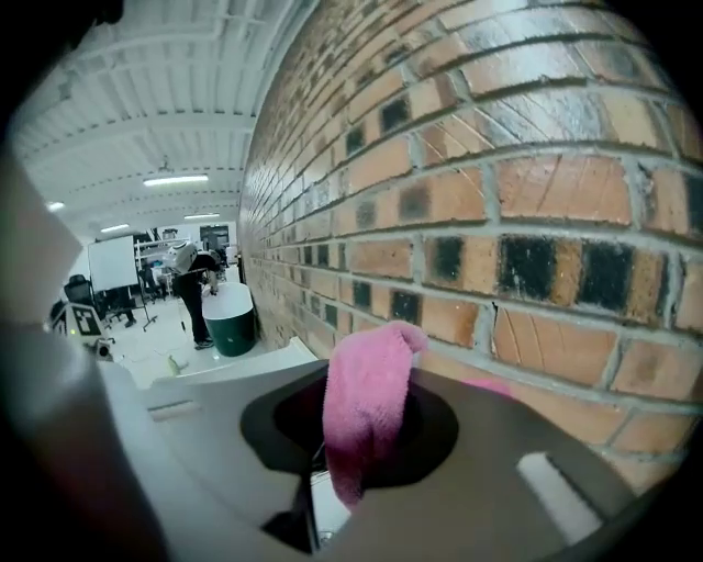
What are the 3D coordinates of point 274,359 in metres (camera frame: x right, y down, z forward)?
(-0.264, 0.267, 0.488)

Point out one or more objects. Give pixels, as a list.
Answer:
- pink cloth (368, 384)

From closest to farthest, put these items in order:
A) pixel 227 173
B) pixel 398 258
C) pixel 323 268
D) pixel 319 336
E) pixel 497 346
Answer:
pixel 497 346
pixel 398 258
pixel 323 268
pixel 319 336
pixel 227 173

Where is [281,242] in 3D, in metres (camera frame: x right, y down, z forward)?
(-0.262, -0.134, 0.569)

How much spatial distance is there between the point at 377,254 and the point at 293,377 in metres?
0.175

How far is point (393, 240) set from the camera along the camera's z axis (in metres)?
0.192

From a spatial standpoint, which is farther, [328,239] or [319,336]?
[319,336]

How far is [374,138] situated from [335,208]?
0.127 metres

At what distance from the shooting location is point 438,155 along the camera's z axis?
0.129 m

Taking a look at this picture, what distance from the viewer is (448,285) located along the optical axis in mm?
147

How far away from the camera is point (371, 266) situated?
227mm

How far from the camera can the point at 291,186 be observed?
0.431 metres

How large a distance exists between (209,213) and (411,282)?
587.6 cm

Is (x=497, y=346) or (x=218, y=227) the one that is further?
(x=218, y=227)

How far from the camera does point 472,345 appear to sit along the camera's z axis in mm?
132

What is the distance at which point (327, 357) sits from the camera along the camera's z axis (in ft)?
1.274

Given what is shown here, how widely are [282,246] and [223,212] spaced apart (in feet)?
17.212

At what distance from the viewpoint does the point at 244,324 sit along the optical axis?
1678 millimetres
